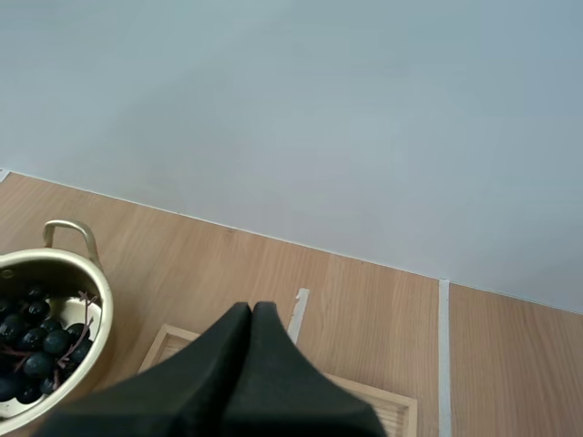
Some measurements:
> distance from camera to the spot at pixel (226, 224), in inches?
18.3 inches.
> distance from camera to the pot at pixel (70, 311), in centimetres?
37.8 centimetres.
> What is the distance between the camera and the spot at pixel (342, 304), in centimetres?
41.0 centimetres.
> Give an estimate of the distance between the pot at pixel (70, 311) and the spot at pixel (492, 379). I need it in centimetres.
45.6 centimetres.
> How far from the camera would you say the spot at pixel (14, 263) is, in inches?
13.5 inches.
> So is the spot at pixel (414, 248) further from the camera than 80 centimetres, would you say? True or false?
False.
